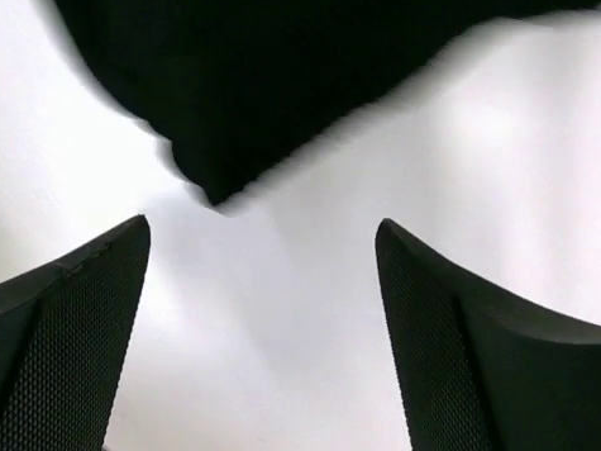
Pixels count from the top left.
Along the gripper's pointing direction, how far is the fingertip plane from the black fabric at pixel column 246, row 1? 70 mm
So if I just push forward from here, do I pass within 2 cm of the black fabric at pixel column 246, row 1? No
